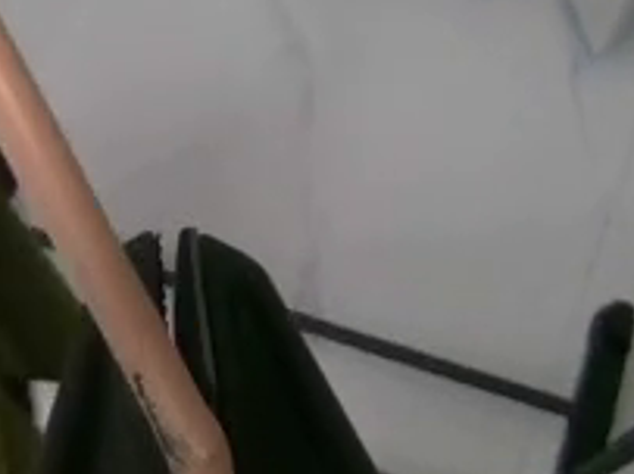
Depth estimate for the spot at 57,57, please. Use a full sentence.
From where the picture was taken, the spot at 57,57 is about 1.3 meters away.
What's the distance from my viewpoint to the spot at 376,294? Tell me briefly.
The depth at the spot at 376,294 is 1.2 meters.
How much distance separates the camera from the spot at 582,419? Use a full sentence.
The distance between the camera and the spot at 582,419 comes out to 1.1 meters.
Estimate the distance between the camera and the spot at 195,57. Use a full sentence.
The estimated depth of the spot at 195,57 from the camera is 1.3 meters.
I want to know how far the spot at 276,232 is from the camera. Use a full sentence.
Measured from the camera, the spot at 276,232 is 1.2 meters away.
